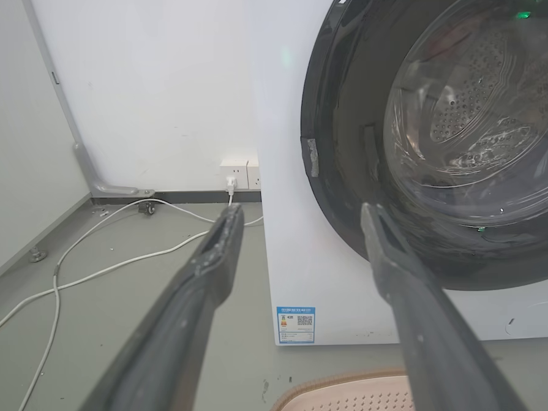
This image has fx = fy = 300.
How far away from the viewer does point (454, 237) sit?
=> 38.9 cm.
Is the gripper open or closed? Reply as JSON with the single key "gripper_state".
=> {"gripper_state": "open"}
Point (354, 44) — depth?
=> 28.1 cm.
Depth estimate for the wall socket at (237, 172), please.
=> 109.0 cm.
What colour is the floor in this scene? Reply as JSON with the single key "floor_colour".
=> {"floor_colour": "grey"}
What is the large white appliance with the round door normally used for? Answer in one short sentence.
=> It is normally used for washing clothes.
